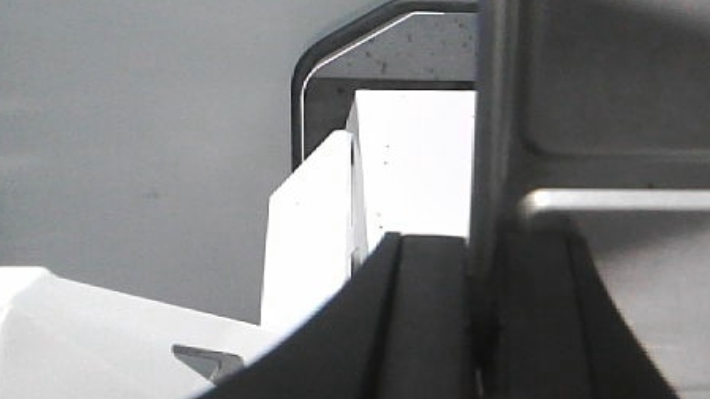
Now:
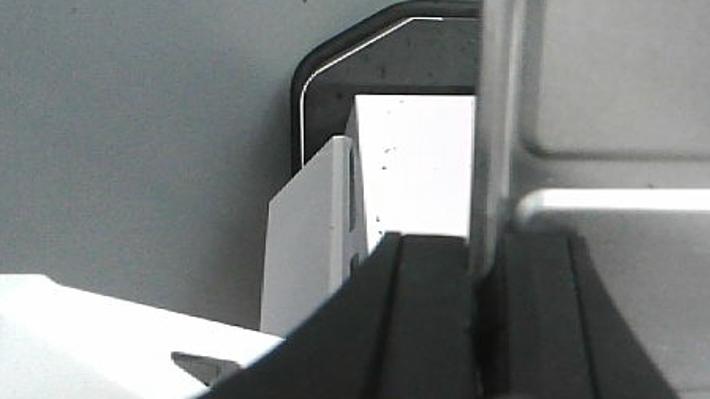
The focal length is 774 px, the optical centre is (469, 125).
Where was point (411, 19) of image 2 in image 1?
[412, 14]
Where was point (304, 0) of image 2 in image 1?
out of view
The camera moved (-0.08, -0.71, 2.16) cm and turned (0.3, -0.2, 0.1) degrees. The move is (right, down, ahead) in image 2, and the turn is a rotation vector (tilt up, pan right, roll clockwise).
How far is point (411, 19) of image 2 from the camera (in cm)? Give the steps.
Match in image 1: (412, 14)
Lens distortion: small
Without the rotation = (412, 14) rotated by (-0.3, 0.2, -0.1) degrees = (415, 18)
Shift in x = 415 − 411 = 4 px, too small to triangulate
Estimated depth ≈ 93.5 cm
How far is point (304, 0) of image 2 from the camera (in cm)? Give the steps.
Match in image 1: out of view, so can't triangulate
Estimated depth ≈ 92.9 cm
